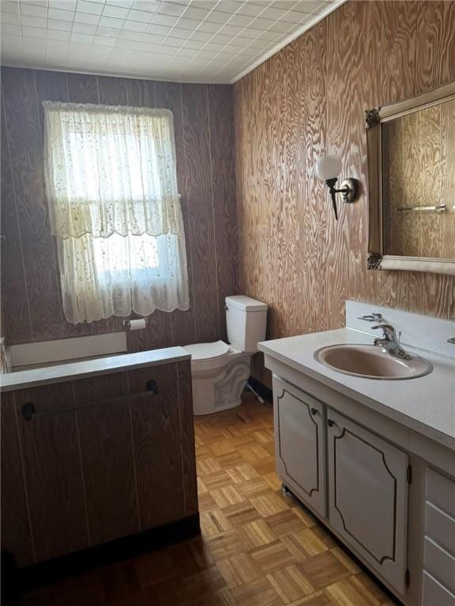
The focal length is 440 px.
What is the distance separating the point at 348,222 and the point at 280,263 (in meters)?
0.80

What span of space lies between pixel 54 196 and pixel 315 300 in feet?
6.29

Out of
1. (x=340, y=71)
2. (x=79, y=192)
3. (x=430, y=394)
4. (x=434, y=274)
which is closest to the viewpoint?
(x=430, y=394)

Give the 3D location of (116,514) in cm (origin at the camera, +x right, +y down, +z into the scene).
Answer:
(-46, 88, 183)

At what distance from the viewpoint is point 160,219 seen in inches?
133

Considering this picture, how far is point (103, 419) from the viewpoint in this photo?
176 cm

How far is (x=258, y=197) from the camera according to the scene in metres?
3.27

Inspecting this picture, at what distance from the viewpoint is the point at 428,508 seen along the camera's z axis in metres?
1.33

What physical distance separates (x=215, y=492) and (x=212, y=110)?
275 cm

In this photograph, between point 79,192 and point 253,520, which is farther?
point 79,192

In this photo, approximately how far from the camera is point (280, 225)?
9.89ft

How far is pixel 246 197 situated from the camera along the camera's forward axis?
11.4 feet

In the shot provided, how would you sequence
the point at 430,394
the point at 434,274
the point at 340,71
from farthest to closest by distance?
the point at 340,71 → the point at 434,274 → the point at 430,394

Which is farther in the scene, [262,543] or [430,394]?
[262,543]

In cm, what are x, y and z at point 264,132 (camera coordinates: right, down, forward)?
(26, -119, 309)

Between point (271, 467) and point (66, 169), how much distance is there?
238cm

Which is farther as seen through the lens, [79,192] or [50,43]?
[79,192]

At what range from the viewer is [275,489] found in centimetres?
231

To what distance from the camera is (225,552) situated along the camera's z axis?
6.15ft

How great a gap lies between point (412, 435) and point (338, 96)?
1.75m

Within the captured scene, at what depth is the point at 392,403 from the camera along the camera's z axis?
141cm

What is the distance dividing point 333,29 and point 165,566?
264 cm

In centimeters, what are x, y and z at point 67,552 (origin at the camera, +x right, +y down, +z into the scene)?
(-64, 100, 177)
